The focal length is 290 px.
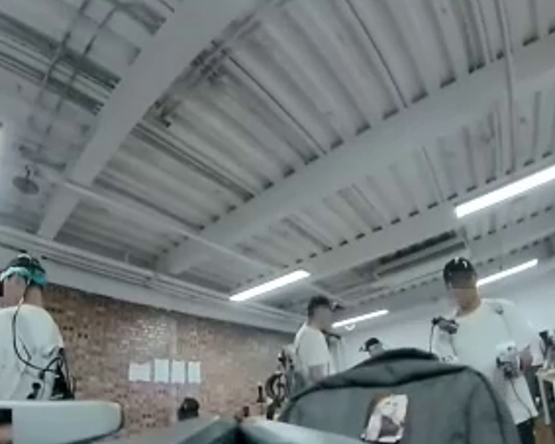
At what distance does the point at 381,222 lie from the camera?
12.571 ft

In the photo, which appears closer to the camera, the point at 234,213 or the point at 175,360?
the point at 234,213

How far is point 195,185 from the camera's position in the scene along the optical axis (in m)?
2.78

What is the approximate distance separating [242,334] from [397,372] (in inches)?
202.26

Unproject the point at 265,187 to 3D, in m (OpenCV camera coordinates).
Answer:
(-0.114, -0.346, 2.980)

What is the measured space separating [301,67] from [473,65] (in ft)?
4.42

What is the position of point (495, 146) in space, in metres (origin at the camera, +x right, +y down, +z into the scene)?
(2.238, -0.822, 2.776)

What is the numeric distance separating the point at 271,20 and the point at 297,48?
9.97 inches

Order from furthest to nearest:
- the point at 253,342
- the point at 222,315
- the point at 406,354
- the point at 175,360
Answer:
1. the point at 253,342
2. the point at 222,315
3. the point at 175,360
4. the point at 406,354

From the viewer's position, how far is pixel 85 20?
137.6 cm

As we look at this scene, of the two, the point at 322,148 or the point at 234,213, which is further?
the point at 234,213

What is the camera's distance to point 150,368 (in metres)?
3.40

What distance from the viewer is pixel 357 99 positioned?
7.328ft

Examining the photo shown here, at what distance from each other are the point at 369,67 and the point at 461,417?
224.0cm

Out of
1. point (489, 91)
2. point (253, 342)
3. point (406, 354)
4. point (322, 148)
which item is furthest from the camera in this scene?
point (253, 342)

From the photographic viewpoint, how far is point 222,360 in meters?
4.45

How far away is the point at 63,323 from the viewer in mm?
2753

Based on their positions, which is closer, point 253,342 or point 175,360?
point 175,360

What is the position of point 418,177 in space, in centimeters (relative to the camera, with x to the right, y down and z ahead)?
(151.2, -49.3, 311.3)

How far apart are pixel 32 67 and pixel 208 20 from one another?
4.087ft

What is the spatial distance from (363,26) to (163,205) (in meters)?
2.35

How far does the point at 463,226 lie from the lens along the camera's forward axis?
412.0cm

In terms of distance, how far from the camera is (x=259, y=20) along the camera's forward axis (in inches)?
64.32
